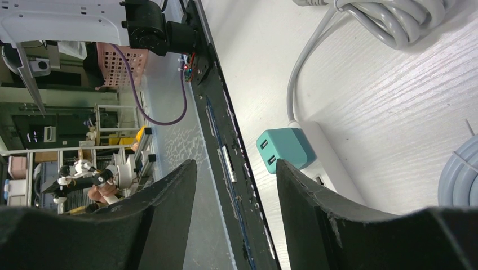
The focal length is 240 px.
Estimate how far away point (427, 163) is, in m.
0.19
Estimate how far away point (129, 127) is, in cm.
489.6
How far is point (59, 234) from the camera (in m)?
0.04
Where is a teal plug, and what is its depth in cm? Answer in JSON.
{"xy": [283, 143], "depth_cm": 23.2}
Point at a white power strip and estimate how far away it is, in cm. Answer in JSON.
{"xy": [326, 168], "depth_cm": 23.8}
